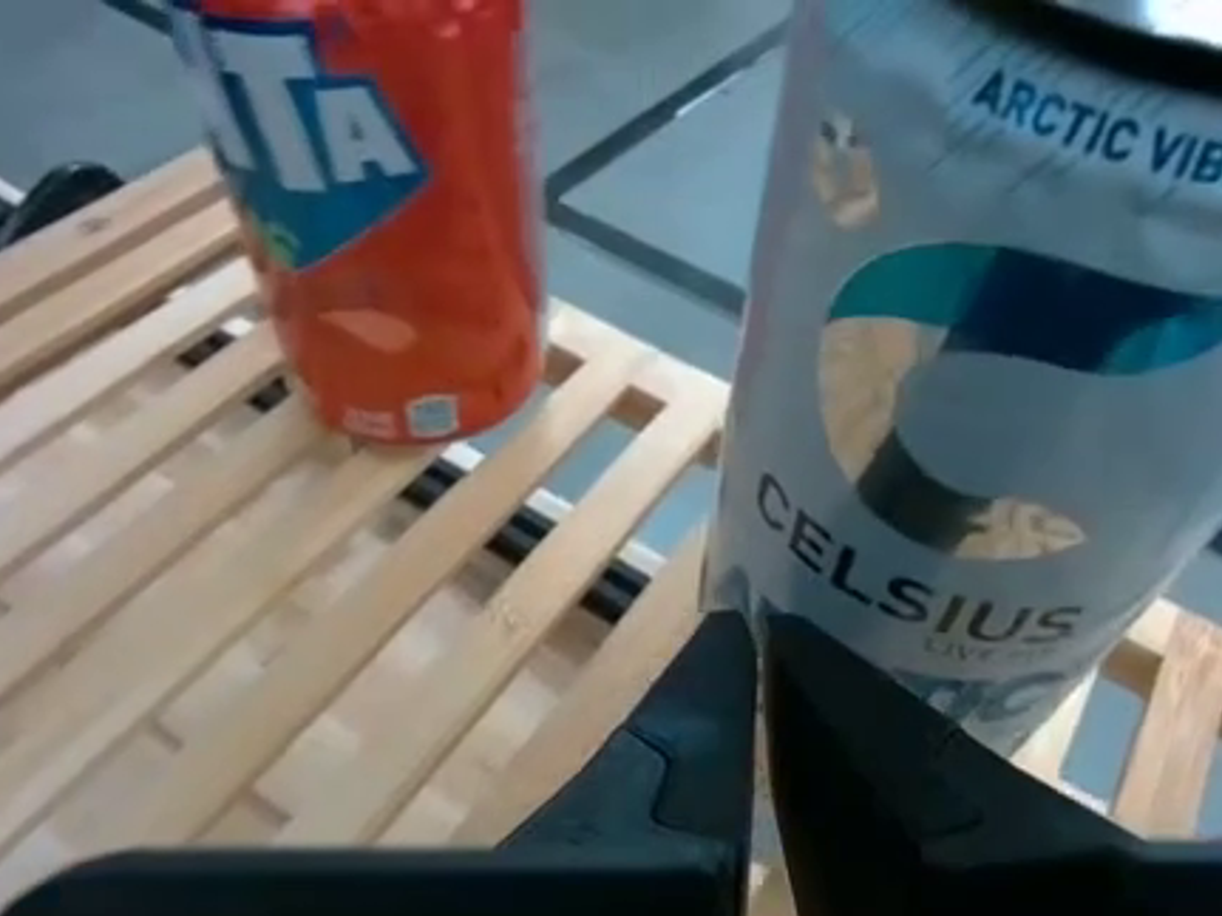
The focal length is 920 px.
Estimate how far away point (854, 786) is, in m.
0.07
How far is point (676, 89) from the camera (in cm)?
229.2
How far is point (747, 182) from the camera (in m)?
2.06
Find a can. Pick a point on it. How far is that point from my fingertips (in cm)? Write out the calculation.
Where the fingertips would meet: pixel (779, 658), depth ≈ 10.9 cm
Can: pixel (358, 89), depth ≈ 15.2 cm
Forward = object depth - fingertip depth = 15.2 - 10.9 = 4.3 cm
Right of the fingertips ≈ -6.5 cm
Down from the fingertips ≈ -8.7 cm
Straight-line distance = √(forward² + right² + down²) = √(4.3² + (-6.5)² + (-8.7)²) = 11.7 cm
